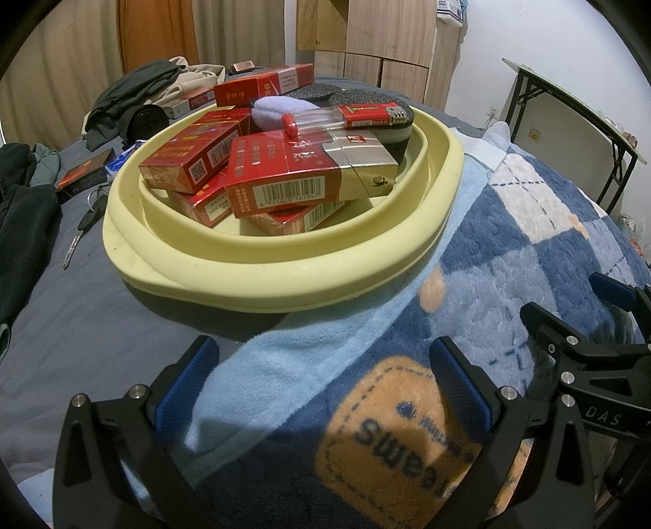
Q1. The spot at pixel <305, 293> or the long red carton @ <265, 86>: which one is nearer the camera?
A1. The spot at pixel <305, 293>

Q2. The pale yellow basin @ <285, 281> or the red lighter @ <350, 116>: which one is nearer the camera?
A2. The pale yellow basin

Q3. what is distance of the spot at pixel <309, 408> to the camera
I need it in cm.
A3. 9.4 centimetres

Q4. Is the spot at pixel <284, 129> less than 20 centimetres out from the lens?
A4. Yes

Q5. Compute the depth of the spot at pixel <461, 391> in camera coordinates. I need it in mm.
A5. 79 millimetres

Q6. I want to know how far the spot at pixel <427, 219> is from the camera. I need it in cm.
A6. 11.4 centimetres

